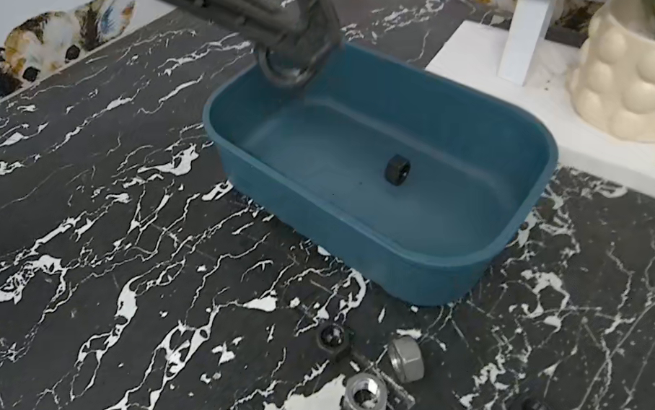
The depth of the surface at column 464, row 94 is 0.411 m.
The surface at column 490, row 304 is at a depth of 0.350 m.
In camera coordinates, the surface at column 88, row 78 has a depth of 0.521 m.
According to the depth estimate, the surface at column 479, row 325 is 0.340 m from the camera.
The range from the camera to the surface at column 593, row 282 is 0.363 m.
